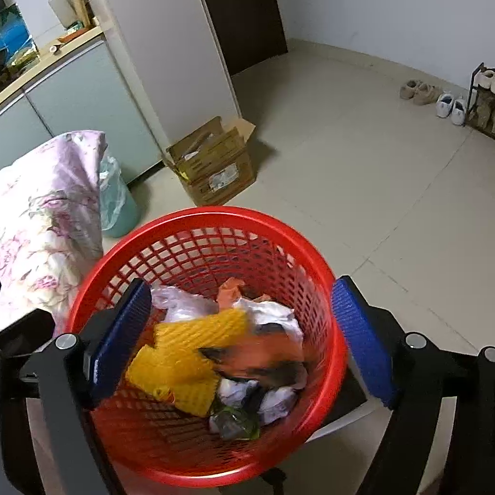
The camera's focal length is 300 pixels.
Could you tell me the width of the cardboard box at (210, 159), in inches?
12.1 in
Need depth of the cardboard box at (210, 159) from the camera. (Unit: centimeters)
104.8 cm
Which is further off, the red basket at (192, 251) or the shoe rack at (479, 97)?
The shoe rack
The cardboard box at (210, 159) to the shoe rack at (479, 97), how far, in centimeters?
131.2 cm
